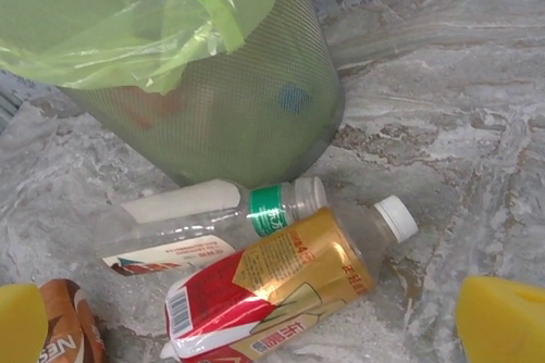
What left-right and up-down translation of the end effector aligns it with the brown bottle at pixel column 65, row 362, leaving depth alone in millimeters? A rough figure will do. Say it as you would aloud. one hundred forty-one millimetres to the left, two hundred twenty-four millimetres down
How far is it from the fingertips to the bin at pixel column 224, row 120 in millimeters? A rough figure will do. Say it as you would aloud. two hundred thirty-nine millimetres
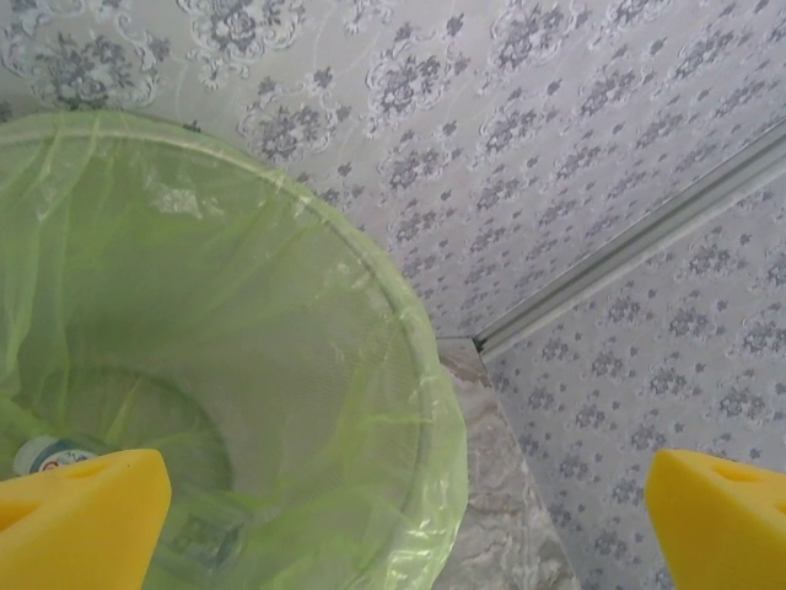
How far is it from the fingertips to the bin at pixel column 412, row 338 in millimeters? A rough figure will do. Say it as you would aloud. two hundred twelve millimetres
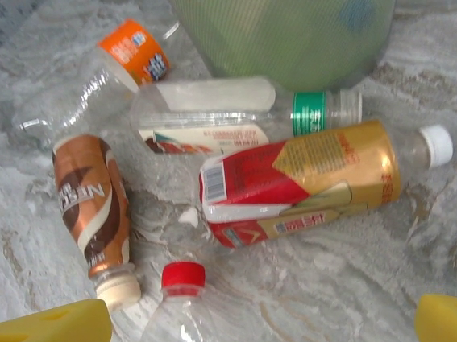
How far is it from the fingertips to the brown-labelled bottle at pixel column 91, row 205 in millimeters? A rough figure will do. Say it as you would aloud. two hundred twenty-three millimetres
